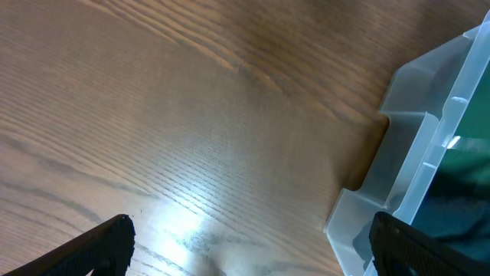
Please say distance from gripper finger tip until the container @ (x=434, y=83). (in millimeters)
244
